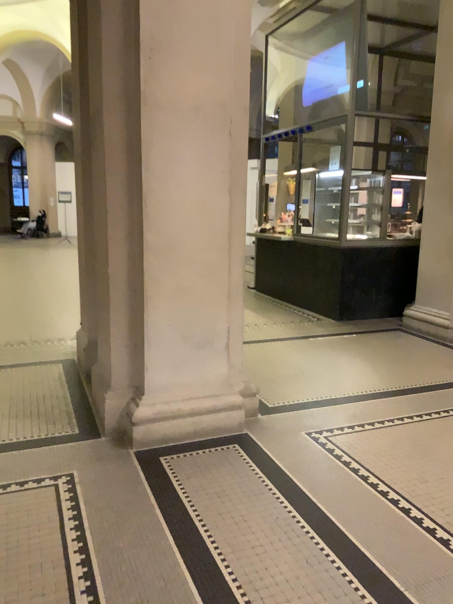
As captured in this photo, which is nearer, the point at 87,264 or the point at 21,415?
the point at 21,415

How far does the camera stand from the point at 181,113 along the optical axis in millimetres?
2791

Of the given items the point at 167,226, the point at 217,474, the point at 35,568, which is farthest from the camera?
the point at 167,226

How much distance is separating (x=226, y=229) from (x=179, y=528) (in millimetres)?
1711

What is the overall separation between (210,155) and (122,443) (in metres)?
1.76

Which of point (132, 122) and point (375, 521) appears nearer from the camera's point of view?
point (375, 521)

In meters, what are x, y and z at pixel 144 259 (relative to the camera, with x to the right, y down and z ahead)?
(-0.47, -0.21, 2.88)

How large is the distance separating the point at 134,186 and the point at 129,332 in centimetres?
88

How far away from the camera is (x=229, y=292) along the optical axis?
3244 mm

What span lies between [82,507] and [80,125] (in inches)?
110

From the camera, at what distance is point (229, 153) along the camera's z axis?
302 centimetres

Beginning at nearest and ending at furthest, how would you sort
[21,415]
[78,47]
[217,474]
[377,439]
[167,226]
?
1. [217,474]
2. [167,226]
3. [377,439]
4. [21,415]
5. [78,47]

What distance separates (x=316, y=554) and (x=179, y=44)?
2575 mm

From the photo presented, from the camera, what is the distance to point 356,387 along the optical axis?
3959 millimetres

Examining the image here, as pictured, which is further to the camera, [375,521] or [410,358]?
[410,358]

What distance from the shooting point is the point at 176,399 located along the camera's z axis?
304 centimetres

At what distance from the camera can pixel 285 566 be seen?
1982 millimetres

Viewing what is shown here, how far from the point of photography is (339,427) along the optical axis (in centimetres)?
323

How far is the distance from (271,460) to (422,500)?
79cm

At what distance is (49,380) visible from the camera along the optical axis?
13.1 feet

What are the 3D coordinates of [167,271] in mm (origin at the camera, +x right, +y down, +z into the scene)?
(-337, -140, 2920)

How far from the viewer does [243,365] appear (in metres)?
3.70

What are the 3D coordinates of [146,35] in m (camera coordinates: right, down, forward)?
(-0.42, -1.37, 2.64)
